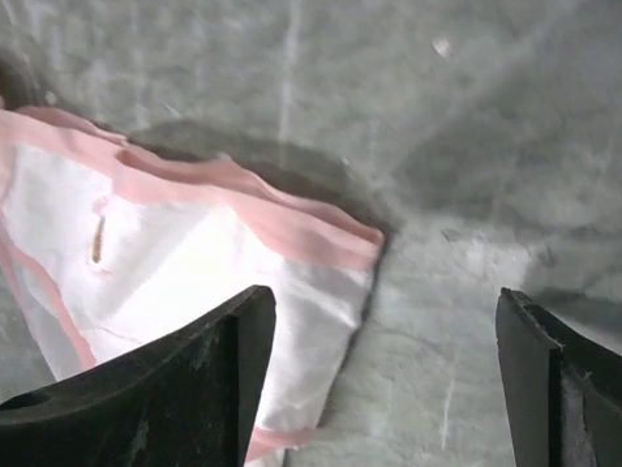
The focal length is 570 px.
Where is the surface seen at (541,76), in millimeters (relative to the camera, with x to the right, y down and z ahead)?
(53, -36, 123)

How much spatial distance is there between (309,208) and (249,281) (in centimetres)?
4.3

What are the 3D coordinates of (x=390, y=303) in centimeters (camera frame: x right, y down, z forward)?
(2.6, 2.3, 18.2)

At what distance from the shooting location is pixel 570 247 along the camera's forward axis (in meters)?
0.133

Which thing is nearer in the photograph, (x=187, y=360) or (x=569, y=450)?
(x=569, y=450)

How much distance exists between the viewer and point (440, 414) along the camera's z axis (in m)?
0.186

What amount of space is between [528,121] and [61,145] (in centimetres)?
20.9

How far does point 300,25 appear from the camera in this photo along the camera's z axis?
6.50 inches

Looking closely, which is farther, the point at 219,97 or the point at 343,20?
the point at 219,97

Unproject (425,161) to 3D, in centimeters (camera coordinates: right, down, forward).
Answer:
(3.2, -2.0, 15.3)

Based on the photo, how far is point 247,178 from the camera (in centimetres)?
20.1

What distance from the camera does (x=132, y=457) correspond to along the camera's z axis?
0.081 meters

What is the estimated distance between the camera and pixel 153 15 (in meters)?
0.206

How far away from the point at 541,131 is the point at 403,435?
0.409 ft

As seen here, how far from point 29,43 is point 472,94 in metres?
0.214

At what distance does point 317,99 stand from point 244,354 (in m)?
0.080

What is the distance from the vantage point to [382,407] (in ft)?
0.670

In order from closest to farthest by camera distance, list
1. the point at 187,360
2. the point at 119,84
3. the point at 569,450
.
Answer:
the point at 569,450 < the point at 187,360 < the point at 119,84

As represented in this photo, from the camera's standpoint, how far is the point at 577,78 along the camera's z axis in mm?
118

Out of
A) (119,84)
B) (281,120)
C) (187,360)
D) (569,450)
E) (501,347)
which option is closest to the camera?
(569,450)

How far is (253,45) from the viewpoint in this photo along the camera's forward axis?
0.180 metres

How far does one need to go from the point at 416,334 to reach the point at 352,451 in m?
0.074

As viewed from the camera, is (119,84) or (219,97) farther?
(119,84)
